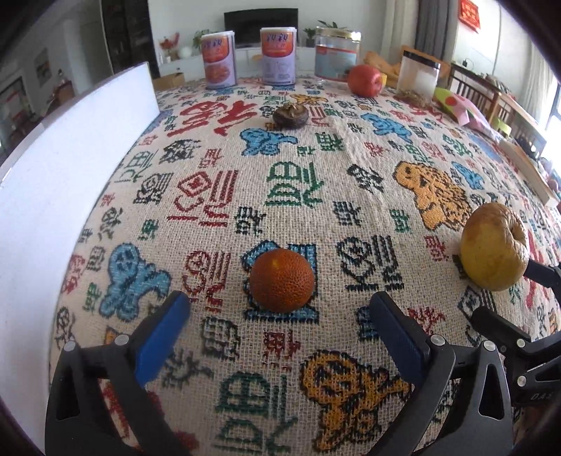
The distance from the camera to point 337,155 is 190 millimetres.
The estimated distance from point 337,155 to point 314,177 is 43 millimetres.
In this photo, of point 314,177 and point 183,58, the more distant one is point 183,58.
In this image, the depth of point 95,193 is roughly 163 millimetres.
